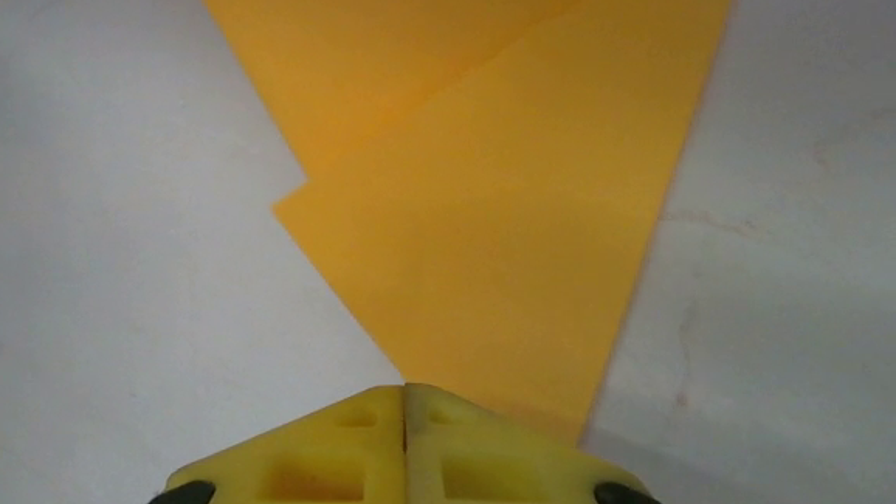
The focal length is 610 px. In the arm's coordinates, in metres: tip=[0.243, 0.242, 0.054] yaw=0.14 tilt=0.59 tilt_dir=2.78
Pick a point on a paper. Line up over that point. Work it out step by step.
Paper: pixel (470, 19)
Where the gripper would land: (504, 324)
Gap right in the picture ≈ -0.009 m
Gap up in the picture ≈ 0.062 m
Picture right, in the arm's axes = (cos(yaw), sin(yaw)) = (cos(0.14), sin(0.14)) = (0.990, 0.140)
Picture up, in the arm's axes = (-sin(yaw), cos(yaw)) = (-0.140, 0.990)
Move = gap right × picture right + gap up × picture up = -0.009 × (0.990, 0.140) + 0.062 × (-0.140, 0.990) = (-0.018, 0.060) m
Target = tip + move = (0.243, 0.242) + (-0.018, 0.060) = (0.225, 0.302) m
Distance to move = √((-0.018)² + 0.060²) = 0.063 m
Already lined up (within 0.02 m)? 0.063 ≥ 0.02, so no
